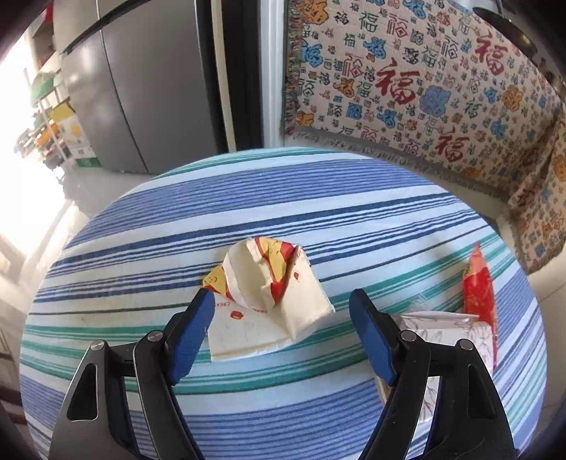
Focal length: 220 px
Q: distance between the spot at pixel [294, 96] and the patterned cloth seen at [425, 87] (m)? That's roughly 0.355 meters.
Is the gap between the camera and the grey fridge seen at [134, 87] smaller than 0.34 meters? No
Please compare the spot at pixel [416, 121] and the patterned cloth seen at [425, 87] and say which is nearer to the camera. That would be the patterned cloth seen at [425, 87].
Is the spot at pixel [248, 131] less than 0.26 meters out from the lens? No
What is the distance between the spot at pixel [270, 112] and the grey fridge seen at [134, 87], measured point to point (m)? Looks like 0.458 meters.
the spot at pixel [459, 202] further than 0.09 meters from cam Yes
